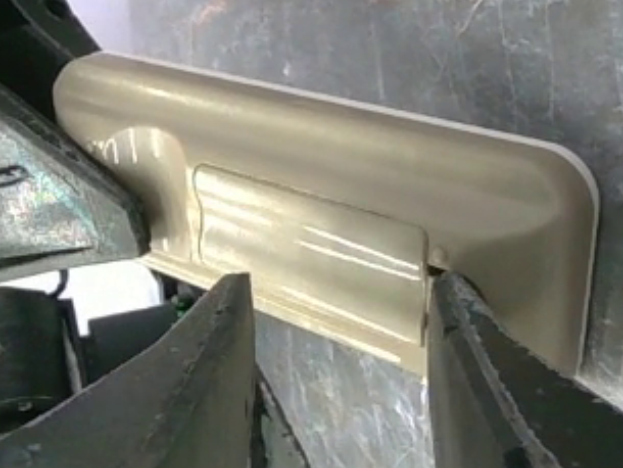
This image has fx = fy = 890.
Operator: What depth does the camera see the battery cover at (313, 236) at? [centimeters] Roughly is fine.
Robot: 17 cm
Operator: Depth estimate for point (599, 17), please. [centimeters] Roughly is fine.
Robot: 14 cm
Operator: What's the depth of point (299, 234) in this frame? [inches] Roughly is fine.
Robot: 7 in
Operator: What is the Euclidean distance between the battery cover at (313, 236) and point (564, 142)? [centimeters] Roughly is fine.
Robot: 5 cm
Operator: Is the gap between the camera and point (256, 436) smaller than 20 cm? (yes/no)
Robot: no
